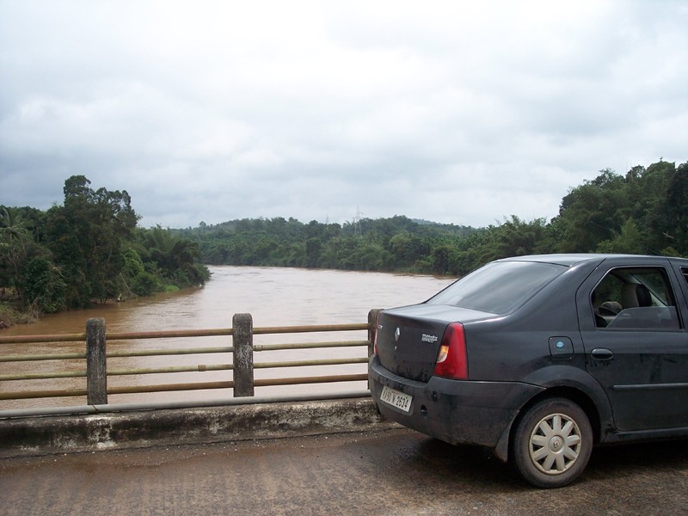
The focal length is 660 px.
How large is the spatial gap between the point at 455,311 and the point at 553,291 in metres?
0.65

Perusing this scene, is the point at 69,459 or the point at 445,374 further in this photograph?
the point at 69,459

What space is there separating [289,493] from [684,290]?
10.1 feet

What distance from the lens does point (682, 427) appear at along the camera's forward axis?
4.48 m

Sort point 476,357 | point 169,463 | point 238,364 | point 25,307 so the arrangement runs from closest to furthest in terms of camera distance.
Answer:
1. point 476,357
2. point 169,463
3. point 238,364
4. point 25,307

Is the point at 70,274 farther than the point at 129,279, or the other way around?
the point at 129,279

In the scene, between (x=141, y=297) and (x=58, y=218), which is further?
(x=141, y=297)

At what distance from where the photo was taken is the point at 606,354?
14.0 feet

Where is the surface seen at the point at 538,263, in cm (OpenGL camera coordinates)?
(139, -4, -471)

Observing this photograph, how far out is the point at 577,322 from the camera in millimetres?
4254

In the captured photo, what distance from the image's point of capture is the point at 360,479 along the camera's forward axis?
445 centimetres

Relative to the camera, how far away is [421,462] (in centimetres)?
479

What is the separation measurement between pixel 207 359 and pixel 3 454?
18.9 metres

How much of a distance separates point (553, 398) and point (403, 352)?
3.28 ft

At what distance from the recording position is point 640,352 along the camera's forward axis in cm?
437

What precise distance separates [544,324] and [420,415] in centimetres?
98

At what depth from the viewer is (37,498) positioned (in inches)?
163

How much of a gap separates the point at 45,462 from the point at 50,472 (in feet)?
0.96

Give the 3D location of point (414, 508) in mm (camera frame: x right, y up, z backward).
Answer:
(416, -1489, -3910)

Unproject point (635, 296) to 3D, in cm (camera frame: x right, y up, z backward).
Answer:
(210, -28, -474)

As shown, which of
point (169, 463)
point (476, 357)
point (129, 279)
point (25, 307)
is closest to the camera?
point (476, 357)

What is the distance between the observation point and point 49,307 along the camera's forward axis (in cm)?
3762

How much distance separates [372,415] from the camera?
5.77 m
